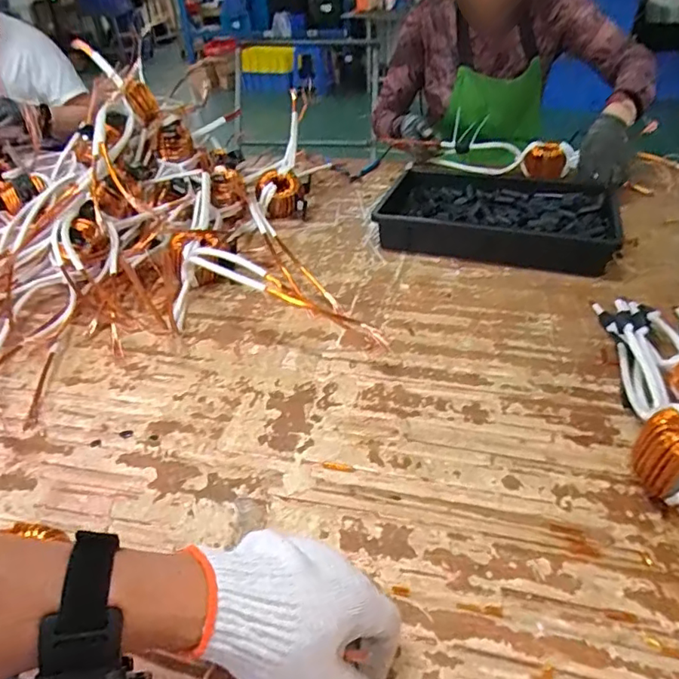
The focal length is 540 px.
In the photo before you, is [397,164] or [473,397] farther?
[397,164]

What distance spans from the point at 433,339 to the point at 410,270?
190 millimetres

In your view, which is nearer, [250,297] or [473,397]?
[473,397]

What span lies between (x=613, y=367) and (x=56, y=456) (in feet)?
2.046

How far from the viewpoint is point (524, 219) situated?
0.918 meters

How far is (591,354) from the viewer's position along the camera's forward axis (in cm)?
65.9

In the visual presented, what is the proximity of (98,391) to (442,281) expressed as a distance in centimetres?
50.3

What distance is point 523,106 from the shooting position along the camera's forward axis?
4.595ft

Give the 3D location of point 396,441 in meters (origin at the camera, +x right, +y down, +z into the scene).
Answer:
(0.059, 0.105, 0.552)

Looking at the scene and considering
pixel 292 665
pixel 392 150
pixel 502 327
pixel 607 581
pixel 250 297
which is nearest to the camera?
pixel 292 665

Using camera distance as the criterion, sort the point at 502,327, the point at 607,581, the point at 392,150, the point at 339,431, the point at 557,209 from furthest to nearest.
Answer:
the point at 392,150, the point at 557,209, the point at 502,327, the point at 339,431, the point at 607,581

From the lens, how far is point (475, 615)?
40.1cm

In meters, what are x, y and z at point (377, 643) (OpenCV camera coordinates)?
(0.025, 0.197, 0.348)

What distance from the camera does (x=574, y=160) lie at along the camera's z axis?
3.677ft

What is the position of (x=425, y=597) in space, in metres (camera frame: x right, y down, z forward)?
(0.067, 0.199, 0.414)

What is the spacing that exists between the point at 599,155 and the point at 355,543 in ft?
2.845

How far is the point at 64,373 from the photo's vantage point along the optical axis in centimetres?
65.2

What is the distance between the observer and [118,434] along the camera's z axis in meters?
0.567

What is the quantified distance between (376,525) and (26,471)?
344 millimetres

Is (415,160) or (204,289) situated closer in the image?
(204,289)

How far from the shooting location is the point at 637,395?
574 millimetres

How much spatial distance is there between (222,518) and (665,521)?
38.6 centimetres

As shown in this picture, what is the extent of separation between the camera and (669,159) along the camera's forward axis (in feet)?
3.431
